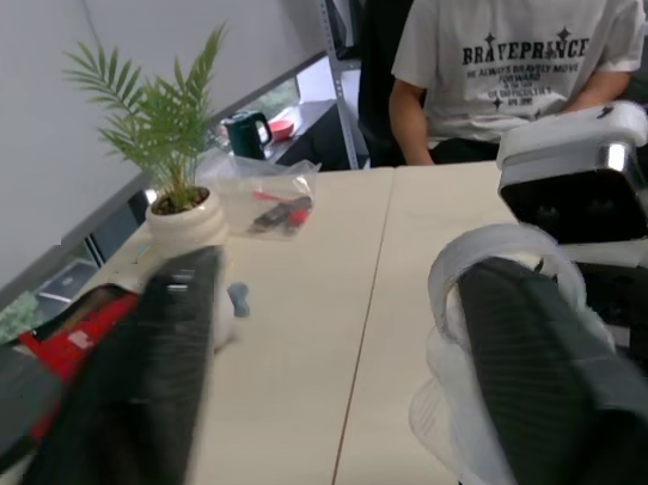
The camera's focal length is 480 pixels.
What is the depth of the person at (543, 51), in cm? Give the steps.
True span: about 51.7 cm
Endpoints: (398, 51), (641, 51)
Span in the image = 641 - 398 = 243 px
Depth = focal length * true span / span in the image = 480 * 51.7 / 243 = 102.1 cm
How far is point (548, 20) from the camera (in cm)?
97.3
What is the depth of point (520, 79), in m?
1.042
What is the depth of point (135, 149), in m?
0.531
